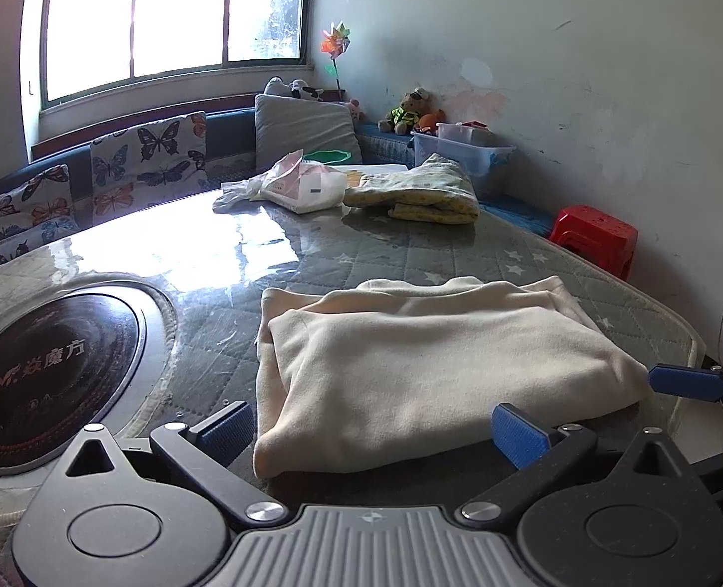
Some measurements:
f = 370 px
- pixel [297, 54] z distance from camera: 99.4 inches
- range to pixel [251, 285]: 13.4 inches
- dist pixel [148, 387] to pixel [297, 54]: 121.1 inches
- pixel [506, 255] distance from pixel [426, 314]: 7.6 inches
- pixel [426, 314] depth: 10.9 inches
